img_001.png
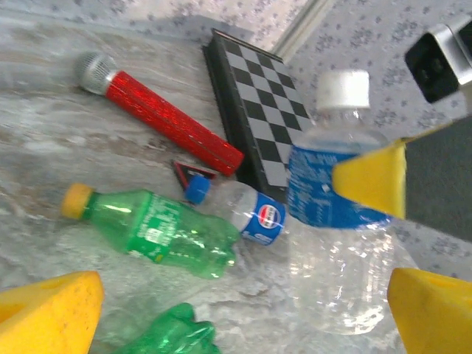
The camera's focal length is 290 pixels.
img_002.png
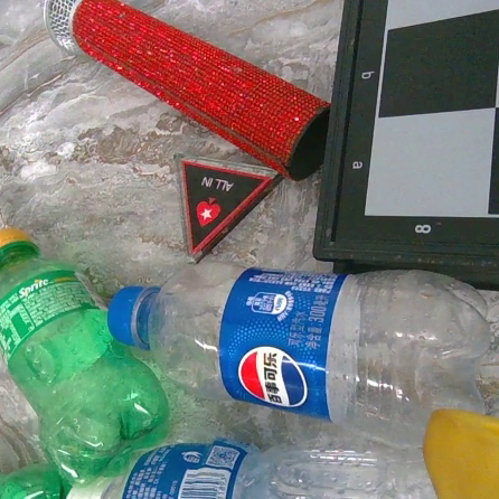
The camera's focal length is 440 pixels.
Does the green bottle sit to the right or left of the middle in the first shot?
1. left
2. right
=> 1
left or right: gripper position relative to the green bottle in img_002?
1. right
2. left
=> 1
